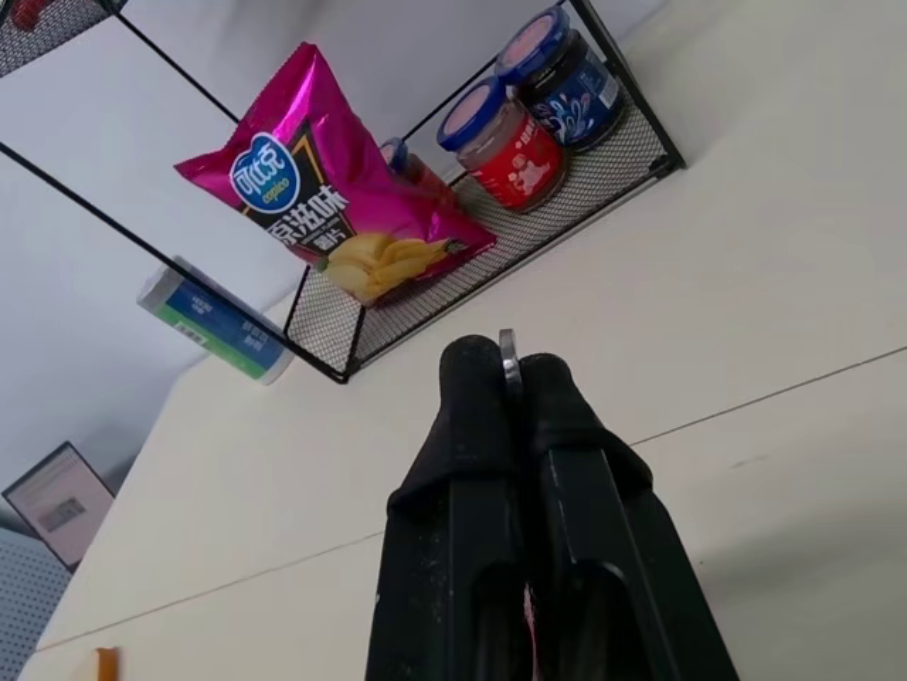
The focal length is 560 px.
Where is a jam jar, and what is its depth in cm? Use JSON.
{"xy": [502, 145], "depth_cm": 36.8}
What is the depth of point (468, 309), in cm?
38.7
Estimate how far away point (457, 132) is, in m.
0.370
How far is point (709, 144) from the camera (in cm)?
31.0
